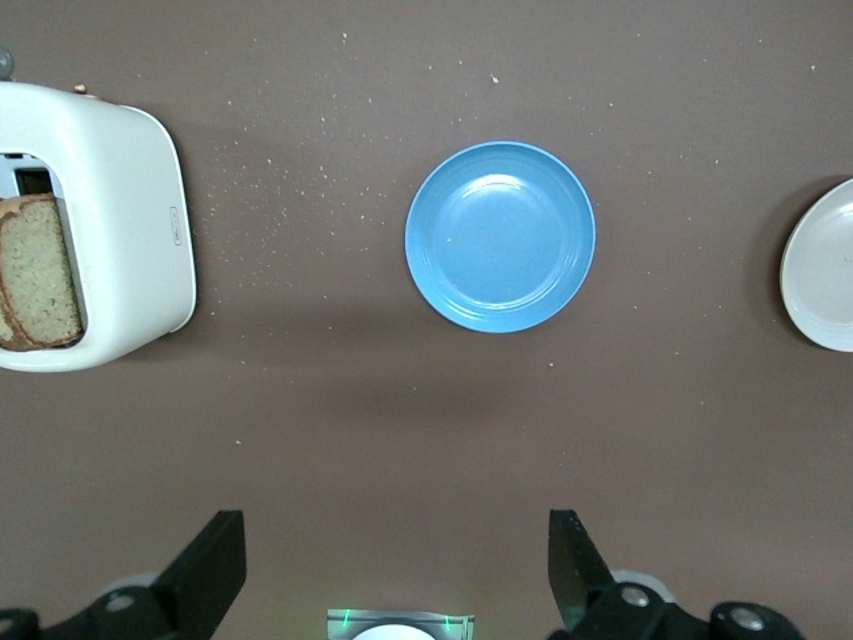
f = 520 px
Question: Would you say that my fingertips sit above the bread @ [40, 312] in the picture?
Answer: No.

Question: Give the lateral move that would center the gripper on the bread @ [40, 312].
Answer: It comes to 27.2 cm left.

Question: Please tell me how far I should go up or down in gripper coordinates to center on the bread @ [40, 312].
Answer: Shift 5.3 cm up.

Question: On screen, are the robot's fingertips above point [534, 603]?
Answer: Yes.

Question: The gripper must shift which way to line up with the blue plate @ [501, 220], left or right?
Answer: For the blue plate @ [501, 220], it's right.

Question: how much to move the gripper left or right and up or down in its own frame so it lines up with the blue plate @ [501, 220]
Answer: You'd move 8.4 cm right and 13.9 cm up.

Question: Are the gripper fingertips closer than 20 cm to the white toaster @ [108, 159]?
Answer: no

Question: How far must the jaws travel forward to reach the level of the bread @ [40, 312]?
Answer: Approximately 20.9 cm.

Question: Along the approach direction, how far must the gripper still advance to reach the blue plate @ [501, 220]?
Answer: About 39.7 cm along the axis.

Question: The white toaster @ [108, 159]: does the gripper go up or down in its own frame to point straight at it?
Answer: It's up.

